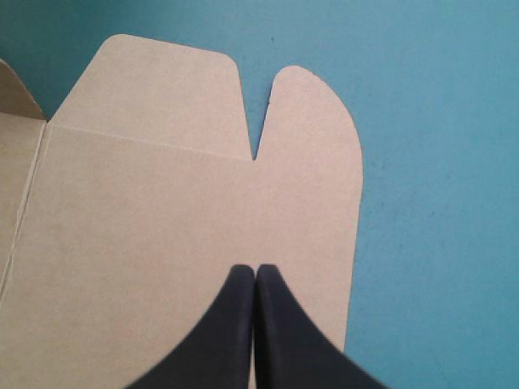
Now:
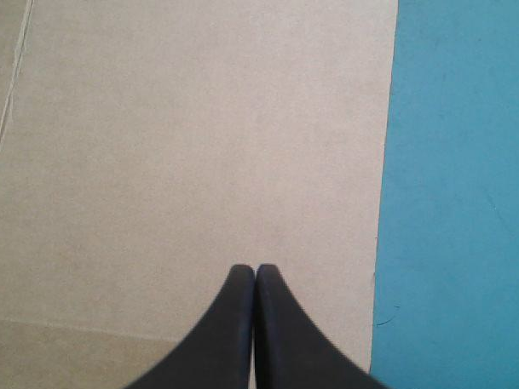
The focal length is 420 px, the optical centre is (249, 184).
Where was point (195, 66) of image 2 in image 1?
[183, 233]
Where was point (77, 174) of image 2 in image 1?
[72, 337]
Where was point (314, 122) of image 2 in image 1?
hidden
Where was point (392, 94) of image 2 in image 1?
[356, 261]
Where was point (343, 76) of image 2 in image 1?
[314, 243]
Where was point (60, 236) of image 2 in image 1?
out of view
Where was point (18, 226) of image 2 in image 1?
[16, 388]
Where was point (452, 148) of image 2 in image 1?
[407, 313]
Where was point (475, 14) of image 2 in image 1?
[429, 189]
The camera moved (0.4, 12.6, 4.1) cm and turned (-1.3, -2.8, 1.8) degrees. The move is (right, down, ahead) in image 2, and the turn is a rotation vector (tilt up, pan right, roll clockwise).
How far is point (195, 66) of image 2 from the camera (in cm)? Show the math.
Same point in image 1: (183, 233)
Lens distortion: small
With the camera's turn undone = (183, 233) rotated by (1.3, 2.8, -1.8) degrees = (205, 225)
Parallax in y = 225 − 66 = 159 px
Pixels from centre = 225 − 184 = 41 px
Depth = (focal length × move down − pixels from centre × move ahead) / parallax = (420 × 12.6 − 41 × 4.1) / 159 = (5292 − 168.1) / 159 = 5123.9 / 159 = 32.2 cm
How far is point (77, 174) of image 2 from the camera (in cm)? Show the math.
Same point in image 1: (72, 337)
Lens distortion: small
With the camera's turn undone = (72, 337) rotated by (1.3, 2.8, -1.8) degrees = (102, 329)
Parallax in y = 329 − 174 = 155 px
Pixels from centre = 329 − 184 = 145 px
Depth = (focal length × move down − pixels from centre × move ahead) / parallax = (420 × 12.6 − 145 × 4.1) / 155 = (5292 − 594.5) / 155 = 4697.5 / 155 = 30.3 cm
